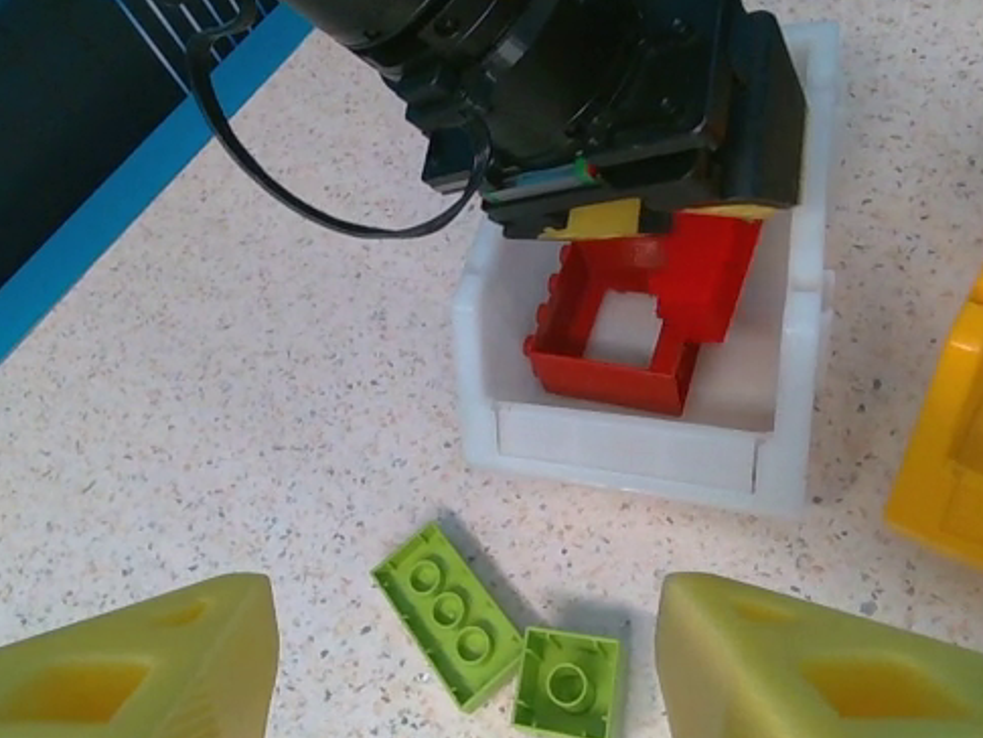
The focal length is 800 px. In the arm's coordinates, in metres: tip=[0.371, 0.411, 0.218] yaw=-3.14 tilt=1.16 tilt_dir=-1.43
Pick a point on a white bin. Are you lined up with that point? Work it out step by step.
White bin: pixel (777, 430)
Going straight down, the gripper lands: below the image
Error right in the image ≈ 0.057 m
Error up in the image ≈ 0.095 m
Image right, in the arm's axes = (cos(yaw), sin(yaw)) = (cos(-3.14), sin(-3.14)) = (-1.000, -0.002)
Image up, in the arm's axes = (-sin(yaw), cos(yaw)) = (0.002, -1.000)
Move = error right * image right + error up * image up = 0.057 * (-1.000, -0.002) + 0.095 * (0.002, -1.000) = (-0.057, -0.095) m
Target = tip + move = (0.371, 0.411) + (-0.057, -0.095) = (0.314, 0.316) m
Length of the move = sqrt((-0.057)^2 + (-0.095)^2) = 0.111 m
Lined up (within 0.02 m)? 0.111 >= 0.02, so no
